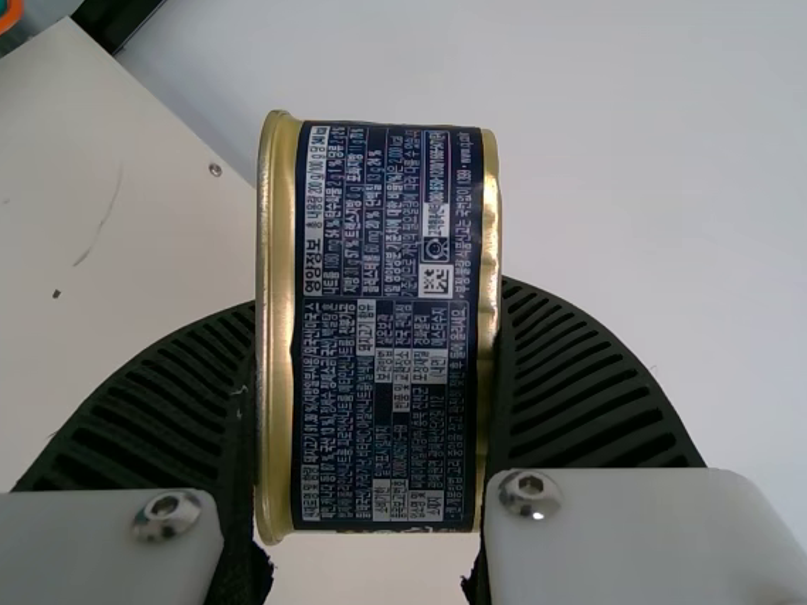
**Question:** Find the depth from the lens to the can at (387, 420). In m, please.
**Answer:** About 0.107 m

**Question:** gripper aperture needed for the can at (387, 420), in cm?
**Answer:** About 4.6 cm

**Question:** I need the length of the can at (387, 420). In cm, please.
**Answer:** About 8.0 cm

